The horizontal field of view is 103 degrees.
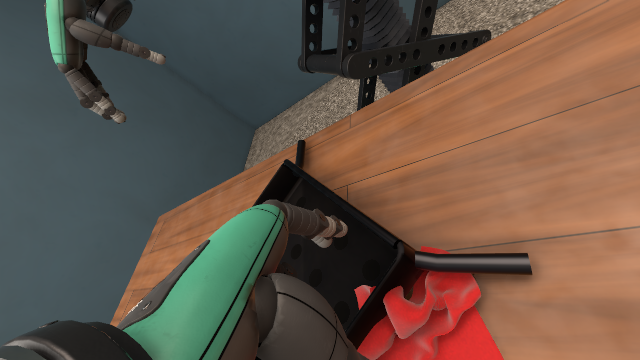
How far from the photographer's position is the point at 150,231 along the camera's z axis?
1725 millimetres

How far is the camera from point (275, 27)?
5.960 feet

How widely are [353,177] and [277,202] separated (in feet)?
0.77

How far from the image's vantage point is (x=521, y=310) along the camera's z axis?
0.617 ft

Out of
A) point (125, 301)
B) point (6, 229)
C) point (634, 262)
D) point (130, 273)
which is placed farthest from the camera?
point (130, 273)

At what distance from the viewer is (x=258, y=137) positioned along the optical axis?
260.3 centimetres

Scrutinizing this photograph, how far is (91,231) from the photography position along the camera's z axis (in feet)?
4.91

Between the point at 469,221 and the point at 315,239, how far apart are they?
14.5cm

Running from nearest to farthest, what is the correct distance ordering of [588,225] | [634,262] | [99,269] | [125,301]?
[634,262], [588,225], [125,301], [99,269]

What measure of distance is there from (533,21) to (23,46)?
7.861 ft

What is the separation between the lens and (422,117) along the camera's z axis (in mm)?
334

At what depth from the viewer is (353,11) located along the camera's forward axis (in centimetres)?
52.1

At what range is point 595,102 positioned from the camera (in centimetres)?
21.7

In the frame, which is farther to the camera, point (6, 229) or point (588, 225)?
point (6, 229)

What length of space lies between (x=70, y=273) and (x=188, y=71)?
1.65 m

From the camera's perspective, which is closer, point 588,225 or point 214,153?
point 588,225

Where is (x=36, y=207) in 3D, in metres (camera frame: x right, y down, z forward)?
(-1.493, 0.145, 1.359)

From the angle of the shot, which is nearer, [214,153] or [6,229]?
[6,229]

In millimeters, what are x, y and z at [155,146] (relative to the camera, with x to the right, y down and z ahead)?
(-1217, -248, 1910)

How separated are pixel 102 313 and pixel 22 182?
0.81 m

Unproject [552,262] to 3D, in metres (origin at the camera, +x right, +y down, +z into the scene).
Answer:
(0.170, 0.060, 0.189)

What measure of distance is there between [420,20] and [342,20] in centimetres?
21.2

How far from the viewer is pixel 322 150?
17.65 inches
